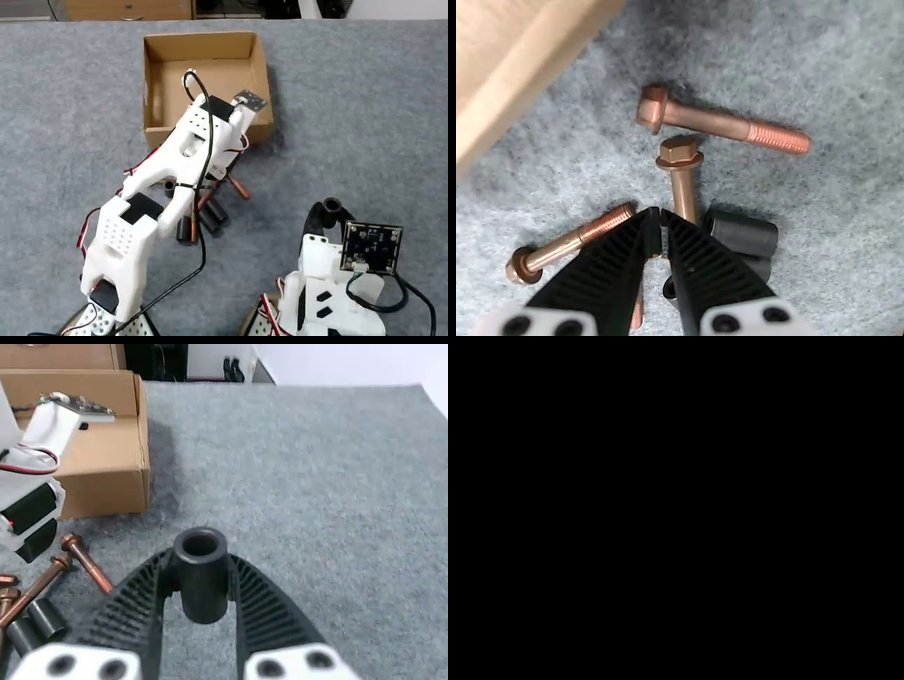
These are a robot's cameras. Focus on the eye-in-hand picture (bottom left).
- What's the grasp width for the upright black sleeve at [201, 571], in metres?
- roughly 0.02 m
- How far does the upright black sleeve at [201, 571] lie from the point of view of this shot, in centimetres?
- The upright black sleeve at [201, 571] sits about 11 cm away.
